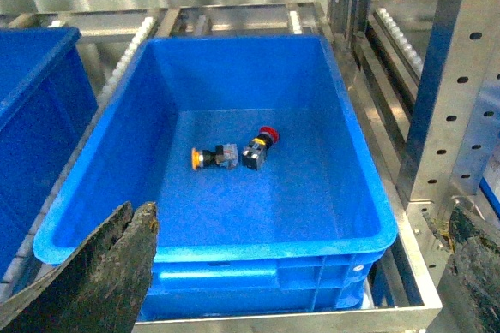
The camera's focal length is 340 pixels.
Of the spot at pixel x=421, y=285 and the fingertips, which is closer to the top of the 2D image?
The fingertips are nearer the top of the 2D image than the spot at pixel x=421, y=285.
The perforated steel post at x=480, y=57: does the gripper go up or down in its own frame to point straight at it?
In the end effector's frame, pointing straight at the perforated steel post at x=480, y=57 requires the gripper to move down.
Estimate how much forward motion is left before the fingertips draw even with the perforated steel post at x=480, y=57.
The along-axis distance from the fingertips to the perforated steel post at x=480, y=57 works out to 27.2 centimeters.
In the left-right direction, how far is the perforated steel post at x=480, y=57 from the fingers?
In the left-right direction, the perforated steel post at x=480, y=57 is displaced from the claw by 20.5 centimeters to the right.
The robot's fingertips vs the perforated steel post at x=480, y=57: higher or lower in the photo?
The robot's fingertips are lower in the photo.
